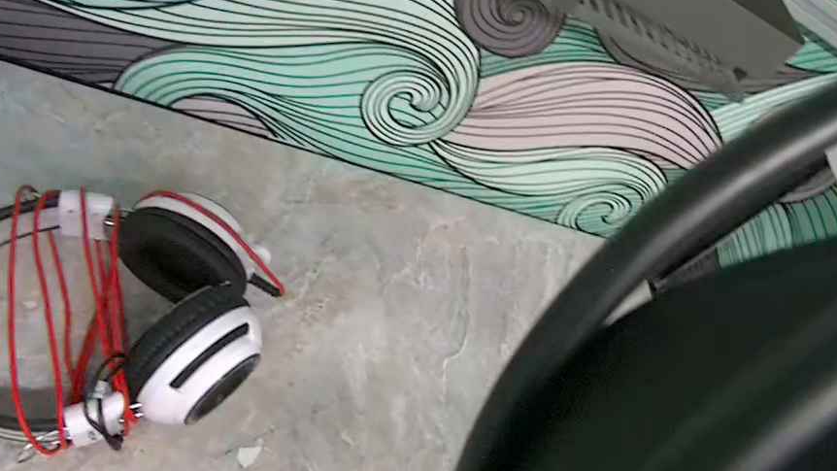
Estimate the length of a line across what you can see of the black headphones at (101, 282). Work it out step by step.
Actual span ≈ 16.6 cm
Opposite edges: (100, 440), (103, 195)
Span in pixels = sqrt((103 - 100)^2 + (440 - 195)^2) = 245 px
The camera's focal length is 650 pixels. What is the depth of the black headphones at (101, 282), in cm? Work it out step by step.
Depth = focal length * actual span / span in pixels = 650 * 16.6 / 245 = 44.0 cm
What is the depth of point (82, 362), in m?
0.480
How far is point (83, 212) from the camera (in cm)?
46.9
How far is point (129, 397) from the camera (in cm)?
43.3
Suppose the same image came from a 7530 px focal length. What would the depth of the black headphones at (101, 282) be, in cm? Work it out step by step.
Depth = focal length * actual span / span in pixels = 7530 * 16.6 / 245 = 510.2 cm
